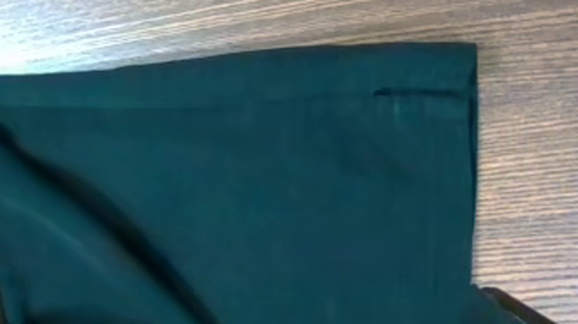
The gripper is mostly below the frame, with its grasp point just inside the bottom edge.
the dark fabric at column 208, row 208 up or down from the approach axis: down
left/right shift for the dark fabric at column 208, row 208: left by 0.8 inches
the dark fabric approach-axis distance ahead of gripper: 6.6 inches
